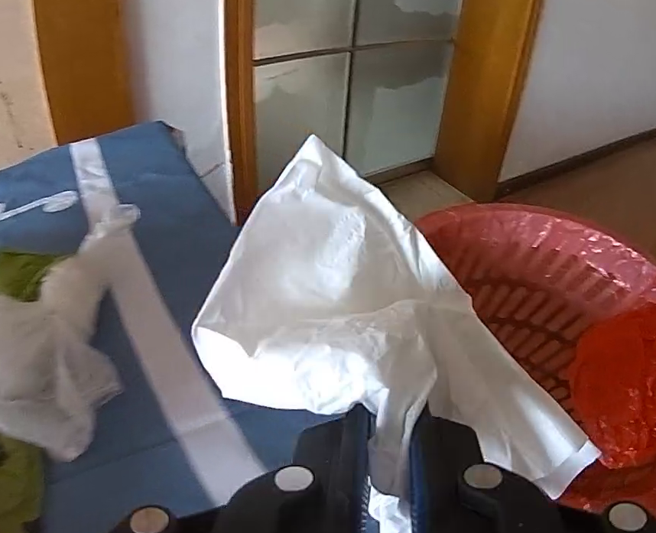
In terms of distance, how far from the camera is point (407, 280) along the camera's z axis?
4.82 inches

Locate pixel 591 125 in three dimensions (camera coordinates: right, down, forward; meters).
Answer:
(1.223, -0.681, 1.895)

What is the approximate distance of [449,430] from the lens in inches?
3.53

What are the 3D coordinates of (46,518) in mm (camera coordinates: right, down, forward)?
(-137, 115, 168)

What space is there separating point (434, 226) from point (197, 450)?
0.238m

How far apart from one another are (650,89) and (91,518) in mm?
2917

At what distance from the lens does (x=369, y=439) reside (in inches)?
4.00

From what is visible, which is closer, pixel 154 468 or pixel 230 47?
pixel 154 468

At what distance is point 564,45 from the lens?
4.729 feet

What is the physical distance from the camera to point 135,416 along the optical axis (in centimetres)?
21.7

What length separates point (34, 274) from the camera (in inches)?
9.86

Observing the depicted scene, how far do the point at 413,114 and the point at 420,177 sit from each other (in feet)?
0.938

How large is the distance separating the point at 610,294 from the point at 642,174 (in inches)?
90.77

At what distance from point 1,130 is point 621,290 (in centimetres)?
96.4

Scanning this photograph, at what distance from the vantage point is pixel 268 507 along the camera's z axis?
2.72 inches

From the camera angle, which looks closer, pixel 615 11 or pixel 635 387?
pixel 635 387

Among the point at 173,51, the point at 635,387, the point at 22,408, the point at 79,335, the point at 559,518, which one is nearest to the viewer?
the point at 559,518

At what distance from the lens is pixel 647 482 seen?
205mm

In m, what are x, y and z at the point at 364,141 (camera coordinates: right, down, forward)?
(0.124, -0.447, 1.632)

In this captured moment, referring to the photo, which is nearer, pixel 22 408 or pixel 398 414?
pixel 398 414

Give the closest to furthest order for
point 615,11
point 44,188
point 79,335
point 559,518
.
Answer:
point 559,518 < point 79,335 < point 44,188 < point 615,11

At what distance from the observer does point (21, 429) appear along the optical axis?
16.9 cm

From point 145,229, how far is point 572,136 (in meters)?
2.026
